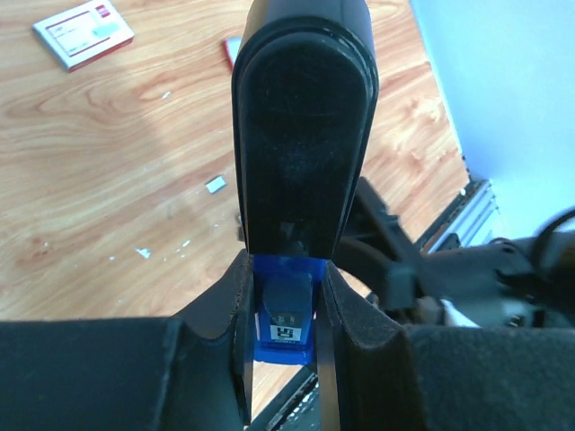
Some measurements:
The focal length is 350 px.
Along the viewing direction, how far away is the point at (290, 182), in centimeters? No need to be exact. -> 8 cm
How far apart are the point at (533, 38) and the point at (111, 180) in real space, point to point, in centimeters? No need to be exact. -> 72 cm
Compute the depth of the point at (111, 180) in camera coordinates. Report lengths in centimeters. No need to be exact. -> 32 cm
